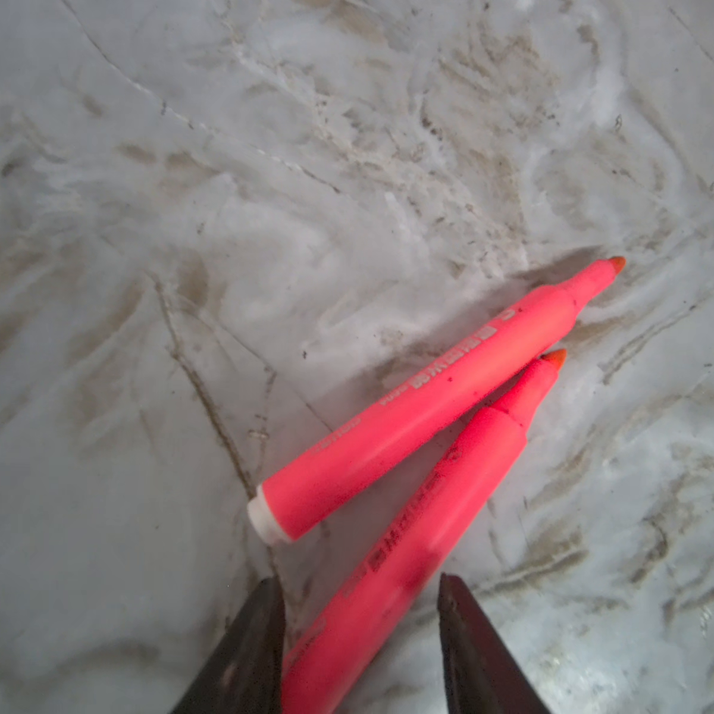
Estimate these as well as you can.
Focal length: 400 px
left/right shift for the neon pink marker pen at x=331, y=655 (cm; use signs: + is right)	-0.8
the neon pink marker pen at x=331, y=655 vertical alignment error from the gripper axis, hand camera (cm; use signs: + is up)	-0.3
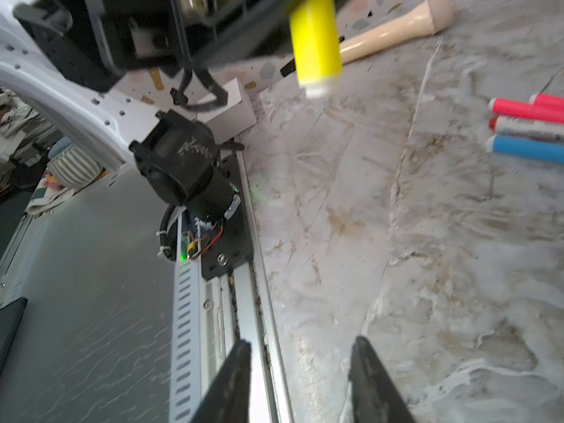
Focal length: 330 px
left/right shift for the blue pen at x=549, y=151 (cm; use signs: + is right)	23.4
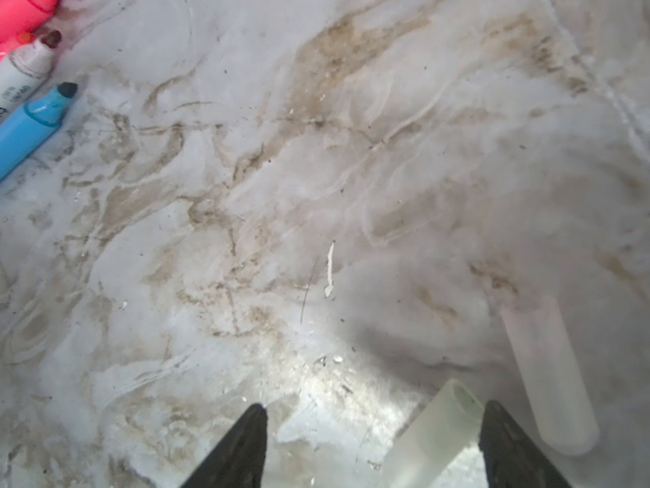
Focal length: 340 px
left/right shift for the translucent cylindrical cap at x=536, y=330 (cm; positive means right)	4.8
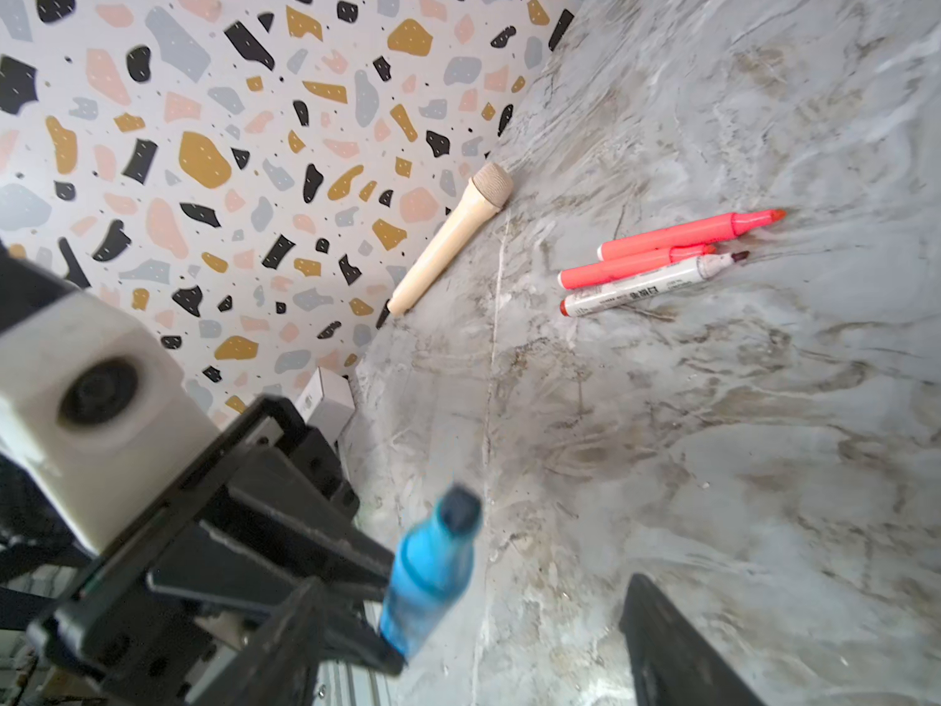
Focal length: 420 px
left/right shift for the cap at x=461, y=503 (cm; positive means right)	-0.3
